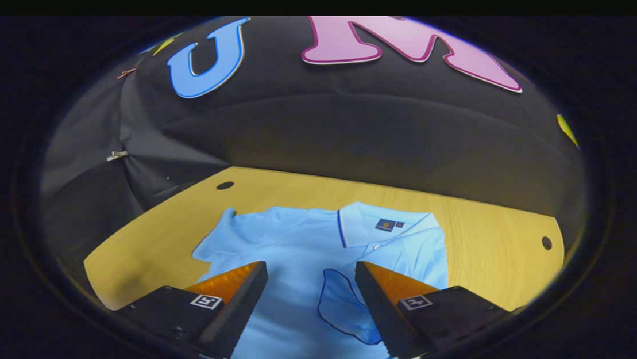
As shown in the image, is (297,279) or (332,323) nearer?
(332,323)

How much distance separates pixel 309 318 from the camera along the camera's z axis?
0.130m

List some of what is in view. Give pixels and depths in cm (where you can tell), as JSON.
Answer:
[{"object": "bench", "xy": [489, 241]}, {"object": "shirt", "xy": [288, 246], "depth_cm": 24.2}]

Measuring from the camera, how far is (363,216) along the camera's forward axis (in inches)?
11.99

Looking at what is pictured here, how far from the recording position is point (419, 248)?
22.0 centimetres

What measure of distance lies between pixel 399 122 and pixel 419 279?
290 mm

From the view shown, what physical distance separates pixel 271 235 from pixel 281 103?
299mm

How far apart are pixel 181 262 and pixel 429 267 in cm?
43.0

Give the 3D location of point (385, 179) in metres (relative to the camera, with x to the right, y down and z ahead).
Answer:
(0.156, -0.005, 0.387)

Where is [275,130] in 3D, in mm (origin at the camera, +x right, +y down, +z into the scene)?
(-101, -138, 399)

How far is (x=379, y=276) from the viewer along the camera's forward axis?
0.101 meters

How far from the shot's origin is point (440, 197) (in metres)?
0.351

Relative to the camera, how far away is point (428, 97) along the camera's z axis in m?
0.205

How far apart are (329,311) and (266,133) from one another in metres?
0.436

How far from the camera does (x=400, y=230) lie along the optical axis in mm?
263

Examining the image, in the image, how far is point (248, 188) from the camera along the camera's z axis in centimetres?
44.4

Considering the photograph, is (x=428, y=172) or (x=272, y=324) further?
(x=428, y=172)
